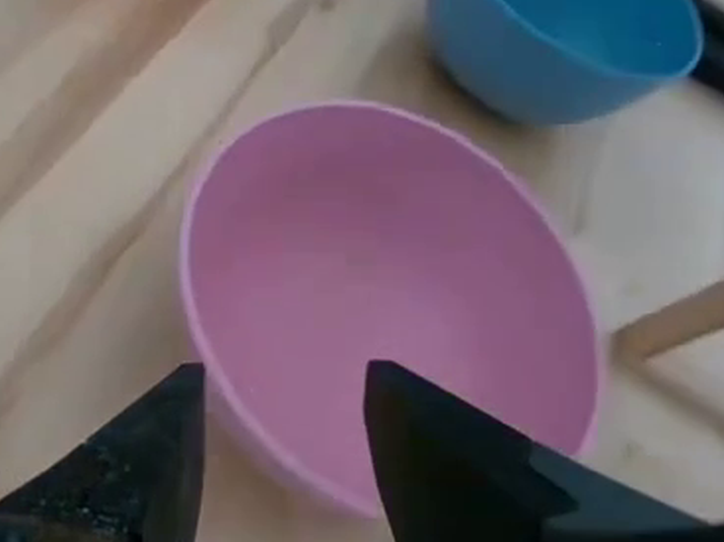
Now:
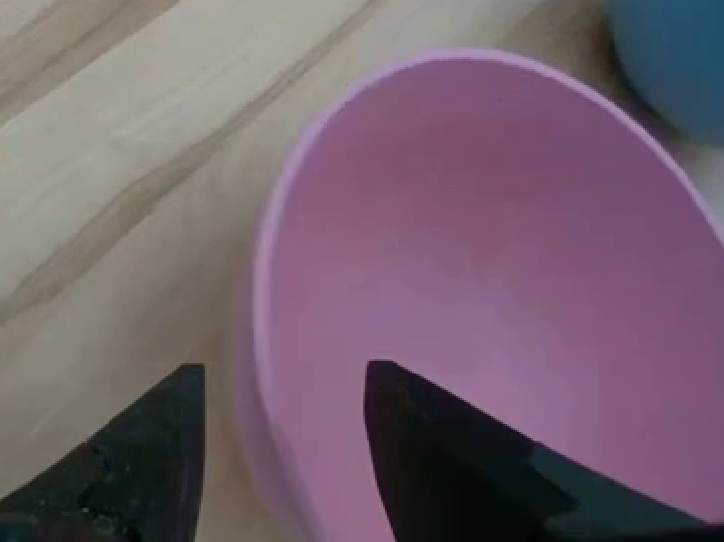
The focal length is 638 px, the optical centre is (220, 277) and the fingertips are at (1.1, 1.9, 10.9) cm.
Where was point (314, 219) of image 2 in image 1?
[224, 252]
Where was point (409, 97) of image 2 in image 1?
[274, 146]
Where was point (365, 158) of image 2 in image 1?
[259, 195]
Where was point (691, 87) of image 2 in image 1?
[505, 89]
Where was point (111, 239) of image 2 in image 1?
[85, 298]
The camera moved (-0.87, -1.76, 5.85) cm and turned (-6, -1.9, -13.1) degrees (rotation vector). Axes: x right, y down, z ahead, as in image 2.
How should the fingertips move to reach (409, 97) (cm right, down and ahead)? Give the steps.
In image 1: (274, 146)
Lens distortion: small
Without the rotation = (274, 146) rotated by (6, 1.9, 13.1) degrees = (334, 93)
Disparity in x = 334 - 409 = -75 px
Pixels from centre = 334 - 220 = 114 px
Depth = (focal length × move right - pixels from centre × move ahead) / disparity = (638 × (-0.87) - 114 × 5.85) / (-75) = (-555.06 - 666.9) / (-75) = -1221.96 / (-75) = 16.3 cm
Right of the camera = (x - centre x) × depth / focal length = (409 - 220) × 16.3 / 638 = 4.8 cm
Down from the camera = (y - centre y) × depth / focal length = (97 - 277) × 16.3 / 638 = -4.6 cm
Offset = (right, down, depth) - fingertips = (4.8, -4.6, 16.3) - (1.1, 1.9, 10.9) = (3.7, -6.5, 5.4) cm
If I closed now, would that point be between the fingertips? no
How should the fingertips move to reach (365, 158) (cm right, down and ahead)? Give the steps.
In image 1: (259, 195)
Lens distortion: small
Without the rotation = (259, 195) rotated by (6, 1.9, 13.1) degrees = (307, 140)
Disparity in x = 307 - 365 = -58 px
Pixels from centre = 307 - 220 = 87 px
Depth = (focal length × move right - pixels from centre × move ahead) / disparity = (638 × (-0.87) - 87 × 5.85) / (-58) = (-555.06 - 508.95) / (-58) = -1064.01 / (-58) = 18.3 cm
Right of the camera = (x - centre x) × depth / focal length = (365 - 220) × 18.3 / 638 = 4.2 cm
Down from the camera = (y - centre y) × depth / focal length = (158 - 277) × 18.3 / 638 = -3.4 cm
Offset = (right, down, depth) - fingertips = (4.2, -3.4, 18.3) - (1.1, 1.9, 10.9) = (3.1, -5.3, 7.4) cm
If I closed now, would that point be between the fingertips? no
